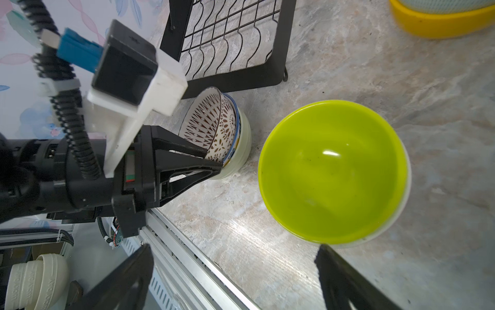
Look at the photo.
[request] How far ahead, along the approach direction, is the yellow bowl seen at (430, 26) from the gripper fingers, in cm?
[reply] roughly 13.1 cm
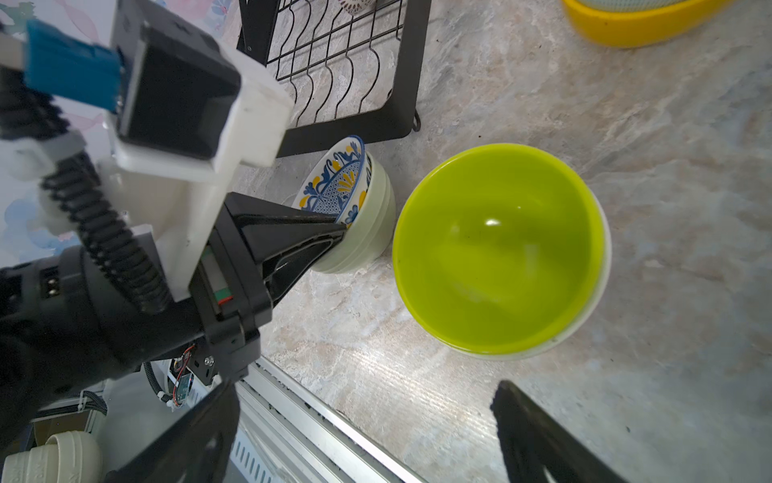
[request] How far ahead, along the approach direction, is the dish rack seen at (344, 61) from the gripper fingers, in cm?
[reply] roughly 37.7 cm
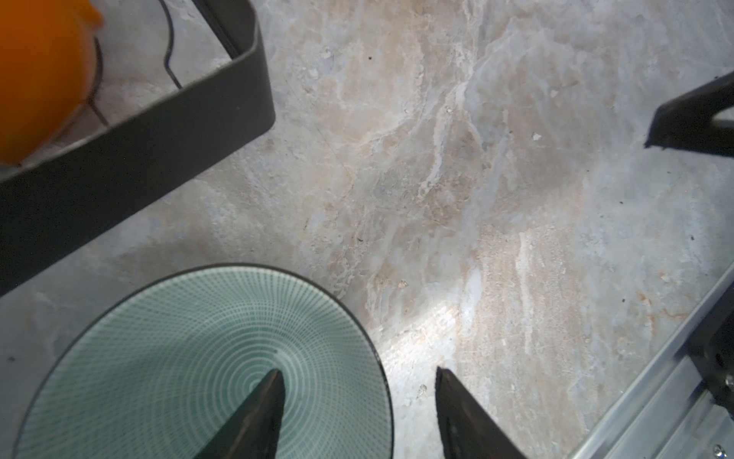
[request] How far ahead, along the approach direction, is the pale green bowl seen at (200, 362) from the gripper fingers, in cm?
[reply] roughly 1.6 cm
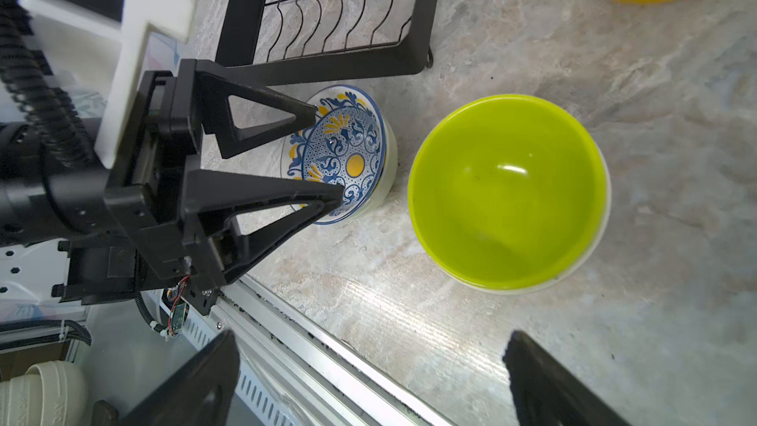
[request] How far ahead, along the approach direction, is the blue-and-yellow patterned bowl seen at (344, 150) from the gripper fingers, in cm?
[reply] roughly 23.1 cm
